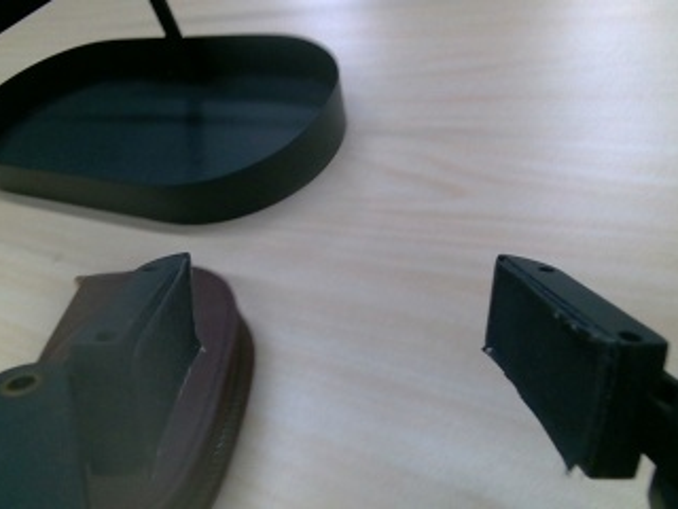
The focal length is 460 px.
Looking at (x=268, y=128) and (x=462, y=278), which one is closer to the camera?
(x=462, y=278)

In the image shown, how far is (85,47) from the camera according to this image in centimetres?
36.8

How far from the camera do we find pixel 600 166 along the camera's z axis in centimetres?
22.7

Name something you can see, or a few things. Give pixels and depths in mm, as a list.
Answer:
- pouch (217, 350): 162 mm

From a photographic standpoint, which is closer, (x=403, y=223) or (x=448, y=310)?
(x=448, y=310)

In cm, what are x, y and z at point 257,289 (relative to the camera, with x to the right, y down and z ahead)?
(-3.8, 1.6, 21.1)

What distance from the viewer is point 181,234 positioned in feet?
0.80

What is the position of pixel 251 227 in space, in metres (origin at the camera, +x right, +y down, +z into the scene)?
(-0.046, -0.014, 0.238)

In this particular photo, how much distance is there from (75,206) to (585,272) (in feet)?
0.91

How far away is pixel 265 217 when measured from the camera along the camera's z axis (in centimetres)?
24.1

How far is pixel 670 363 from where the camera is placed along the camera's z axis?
164mm

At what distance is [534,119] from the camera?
0.26m

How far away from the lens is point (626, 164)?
0.737ft

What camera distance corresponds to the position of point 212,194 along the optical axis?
0.23 meters

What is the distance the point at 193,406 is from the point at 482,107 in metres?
0.22

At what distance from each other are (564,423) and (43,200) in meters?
0.32

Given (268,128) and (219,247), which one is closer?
(219,247)

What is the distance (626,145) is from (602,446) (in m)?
0.20
